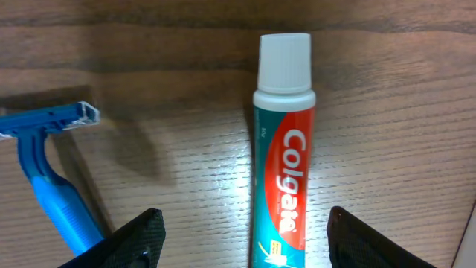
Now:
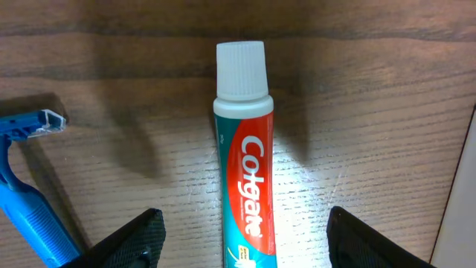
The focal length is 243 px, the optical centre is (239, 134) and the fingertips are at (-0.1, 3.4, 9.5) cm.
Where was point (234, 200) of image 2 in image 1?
[271, 194]
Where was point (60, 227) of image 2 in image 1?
[92, 221]
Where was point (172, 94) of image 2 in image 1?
[207, 86]
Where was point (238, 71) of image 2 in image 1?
[283, 63]
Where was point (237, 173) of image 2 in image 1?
[277, 167]
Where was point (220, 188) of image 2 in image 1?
[252, 183]
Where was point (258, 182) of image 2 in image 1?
[297, 176]
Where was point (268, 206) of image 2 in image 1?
[303, 201]
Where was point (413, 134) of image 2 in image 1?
[447, 129]
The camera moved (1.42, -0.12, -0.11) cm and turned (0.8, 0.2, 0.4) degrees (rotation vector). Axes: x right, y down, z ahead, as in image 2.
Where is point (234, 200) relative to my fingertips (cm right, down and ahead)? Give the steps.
In image 1: (271, 194)
Lens distortion: small
With the camera's turn undone = (271, 194) rotated by (-0.8, -0.2, -0.4) degrees = (271, 197)
Disparity in x = 271 - 234 = 37 px
Pixels from centre = 271 - 239 = 32 px
Depth = (focal length * move right - pixels from centre * move ahead) / disparity = (243 * 1.42 - 32 * (-0.11)) / 37 = (345.06 - (-3.52)) / 37 = 348.58 / 37 = 9.4 cm
Right of the camera = (x - centre x) * depth / focal length = (234 - 239) * 9.4 / 243 = -0.2 cm
Down from the camera = (y - centre y) * depth / focal length = (200 - 134) * 9.4 / 243 = 2.6 cm
From the fingertips = (right, down, depth) - fingertips = (-0.2, 2.6, 9.4) - (-0.1, 3.4, 9.5) = (-0.1, -0.8, -0.1) cm
Between the fingers? yes
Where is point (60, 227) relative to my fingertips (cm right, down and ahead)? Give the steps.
In image 1: (92, 221)
Lens distortion: small
With the camera's turn undone = (92, 221) rotated by (-0.8, -0.2, -0.4) degrees = (91, 226)
Disparity in x = 91 - 60 = 31 px
Pixels from centre = 91 - 239 = -148 px
Depth = (focal length * move right - pixels from centre * move ahead) / disparity = (243 * 1.42 - (-148) * (-0.11)) / 31 = (345.06 - 16.28) / 31 = 328.78 / 31 = 10.6 cm
Right of the camera: about -8.0 cm
Down from the camera: about 4.1 cm
From the fingertips = (right, down, depth) - fingertips = (-8.0, 4.1, 10.6) - (-0.1, 3.4, 9.5) = (-7.9, 0.7, 1.1) cm
Between the fingers? no
